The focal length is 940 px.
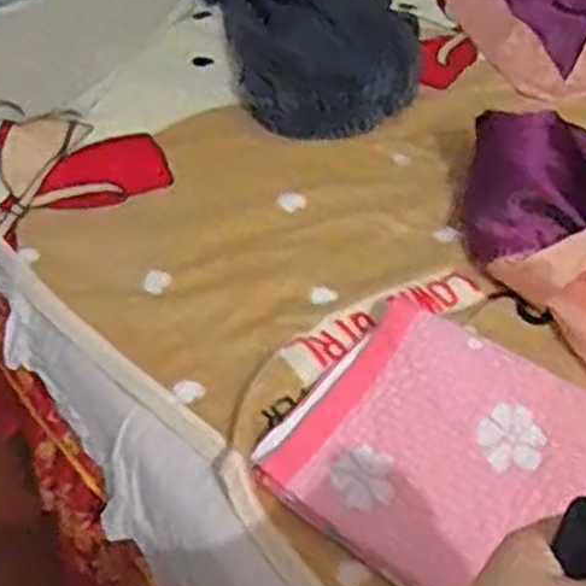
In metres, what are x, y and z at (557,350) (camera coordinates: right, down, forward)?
(0.215, 0.046, 0.767)

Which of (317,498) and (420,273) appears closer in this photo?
(317,498)

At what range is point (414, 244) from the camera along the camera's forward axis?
2.738 feet

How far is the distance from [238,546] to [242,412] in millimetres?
98

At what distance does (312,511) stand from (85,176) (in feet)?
1.343

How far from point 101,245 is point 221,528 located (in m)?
0.293

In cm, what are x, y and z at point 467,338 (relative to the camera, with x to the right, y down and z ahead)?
(13.2, 3.4, 71.4)

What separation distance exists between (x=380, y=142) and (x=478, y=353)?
0.295m

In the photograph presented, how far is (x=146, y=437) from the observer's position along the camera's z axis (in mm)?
742

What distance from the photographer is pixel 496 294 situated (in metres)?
0.803

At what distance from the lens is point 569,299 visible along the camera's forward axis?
75.8 cm

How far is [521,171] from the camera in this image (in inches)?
31.53

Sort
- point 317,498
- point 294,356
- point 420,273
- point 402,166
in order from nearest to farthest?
point 317,498
point 294,356
point 420,273
point 402,166

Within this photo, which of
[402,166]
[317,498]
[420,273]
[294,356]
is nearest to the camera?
[317,498]

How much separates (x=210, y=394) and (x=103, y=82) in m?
0.370

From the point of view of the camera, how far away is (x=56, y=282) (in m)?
0.828

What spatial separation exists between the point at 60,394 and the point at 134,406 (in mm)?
99

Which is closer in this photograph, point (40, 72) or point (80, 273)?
point (80, 273)

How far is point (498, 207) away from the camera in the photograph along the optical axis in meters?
0.812

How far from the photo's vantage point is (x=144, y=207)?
86.5 cm

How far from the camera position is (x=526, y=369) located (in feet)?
2.307

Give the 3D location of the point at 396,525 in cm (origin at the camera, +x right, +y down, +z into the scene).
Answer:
(7.1, 15.9, 65.7)

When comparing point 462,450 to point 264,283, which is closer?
point 462,450
